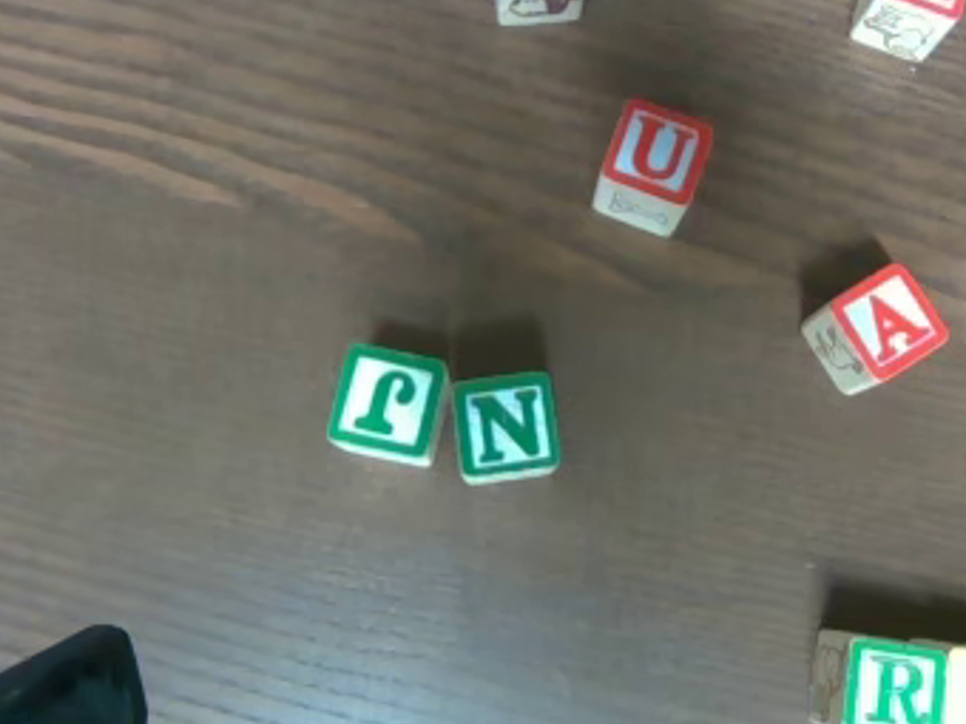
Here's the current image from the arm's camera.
If this photo were printed and then turned round through a full circle, which side would the green-edged cube at [876, 677] be on, right or left?
right
Is the x-value of the green-edged cube at [876, 677] larger than that of the green-faced cube at [390, 387] in the image?
yes
